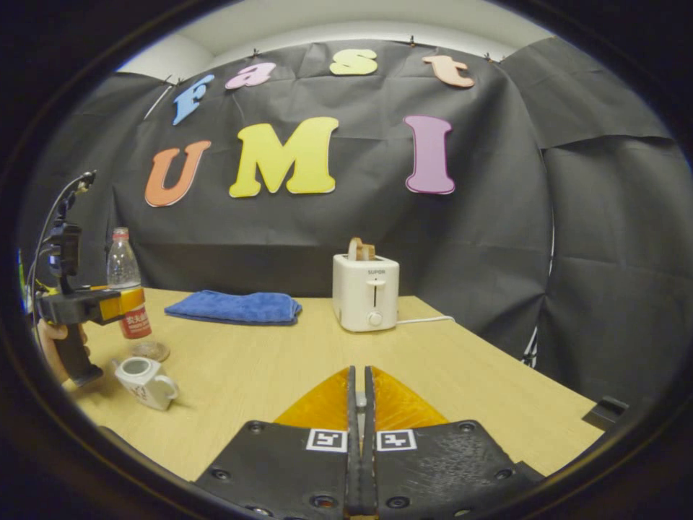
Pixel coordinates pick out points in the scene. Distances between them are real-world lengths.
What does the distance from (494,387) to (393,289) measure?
305 mm

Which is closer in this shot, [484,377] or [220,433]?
[220,433]

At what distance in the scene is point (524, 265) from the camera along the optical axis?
23.08 inches

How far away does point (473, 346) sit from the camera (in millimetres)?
390

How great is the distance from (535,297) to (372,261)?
55.6 centimetres

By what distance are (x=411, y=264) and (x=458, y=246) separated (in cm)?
16.3

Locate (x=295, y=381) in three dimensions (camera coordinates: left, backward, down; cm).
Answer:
(7.6, -29.6, 19.6)

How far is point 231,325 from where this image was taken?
49.7cm

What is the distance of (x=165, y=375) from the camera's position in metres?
0.24

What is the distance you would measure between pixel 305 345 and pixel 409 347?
0.660ft

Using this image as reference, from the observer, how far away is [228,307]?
0.55m

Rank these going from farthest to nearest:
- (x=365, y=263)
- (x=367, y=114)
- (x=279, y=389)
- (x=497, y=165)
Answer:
(x=367, y=114)
(x=497, y=165)
(x=365, y=263)
(x=279, y=389)

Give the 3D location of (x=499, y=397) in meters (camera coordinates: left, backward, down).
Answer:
(-0.204, -0.215, 0.201)

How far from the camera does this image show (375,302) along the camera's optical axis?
485 mm

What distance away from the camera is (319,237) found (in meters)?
0.72

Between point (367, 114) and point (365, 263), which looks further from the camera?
point (367, 114)

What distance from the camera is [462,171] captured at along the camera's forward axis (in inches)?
24.62

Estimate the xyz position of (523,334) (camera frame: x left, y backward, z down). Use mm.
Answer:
(-598, -601, 269)

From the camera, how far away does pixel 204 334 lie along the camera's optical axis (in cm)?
42.7

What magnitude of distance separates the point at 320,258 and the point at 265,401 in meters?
0.54

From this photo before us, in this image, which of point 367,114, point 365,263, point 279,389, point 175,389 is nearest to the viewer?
point 175,389

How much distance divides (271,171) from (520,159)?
0.80 meters

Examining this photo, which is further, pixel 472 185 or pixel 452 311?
pixel 452 311
